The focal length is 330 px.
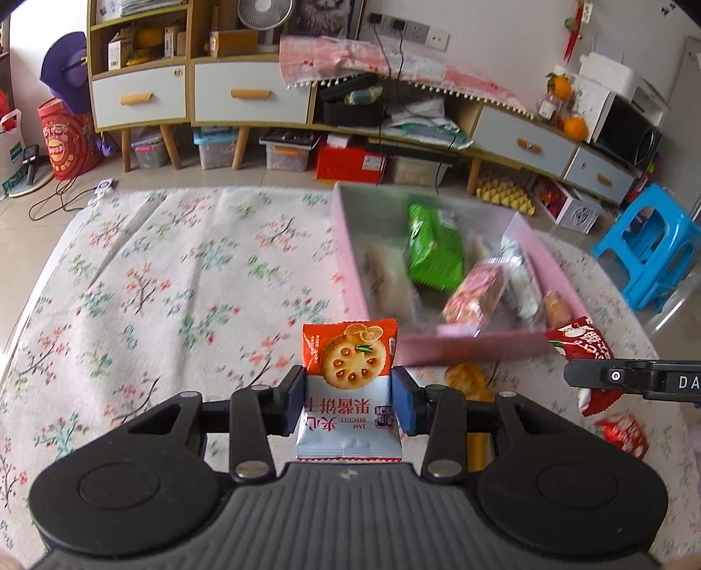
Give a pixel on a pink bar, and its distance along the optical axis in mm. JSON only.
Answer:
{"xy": [476, 293], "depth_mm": 253}

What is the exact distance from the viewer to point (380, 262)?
0.300 meters

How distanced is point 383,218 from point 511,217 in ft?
0.607

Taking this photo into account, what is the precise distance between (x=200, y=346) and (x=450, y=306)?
0.202 metres

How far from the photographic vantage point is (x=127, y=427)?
0.218ft

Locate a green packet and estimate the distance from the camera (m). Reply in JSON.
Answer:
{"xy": [433, 254], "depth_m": 0.288}

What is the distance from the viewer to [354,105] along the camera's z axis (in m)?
0.857

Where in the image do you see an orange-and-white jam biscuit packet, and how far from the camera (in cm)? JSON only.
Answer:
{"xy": [351, 368], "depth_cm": 14.3}

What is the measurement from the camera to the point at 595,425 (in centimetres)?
23.9

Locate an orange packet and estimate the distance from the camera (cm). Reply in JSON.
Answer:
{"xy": [466, 379], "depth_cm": 23.3}

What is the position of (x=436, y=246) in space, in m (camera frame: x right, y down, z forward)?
(0.081, -0.047, 0.288)

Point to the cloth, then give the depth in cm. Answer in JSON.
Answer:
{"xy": [175, 285], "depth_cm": 26.2}

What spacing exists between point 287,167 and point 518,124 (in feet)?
2.739

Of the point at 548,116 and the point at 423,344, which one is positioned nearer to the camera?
the point at 423,344

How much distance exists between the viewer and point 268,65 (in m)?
0.749

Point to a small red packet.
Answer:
(624, 433)

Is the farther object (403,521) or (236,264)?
(236,264)

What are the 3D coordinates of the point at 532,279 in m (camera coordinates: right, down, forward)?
(0.205, -0.021, 0.320)

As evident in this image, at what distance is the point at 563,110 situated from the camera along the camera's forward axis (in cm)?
92.1

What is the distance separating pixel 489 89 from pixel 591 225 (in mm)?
849

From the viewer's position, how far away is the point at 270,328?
0.835ft

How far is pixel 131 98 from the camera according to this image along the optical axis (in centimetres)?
72.2

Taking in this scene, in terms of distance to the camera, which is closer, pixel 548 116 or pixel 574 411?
pixel 574 411
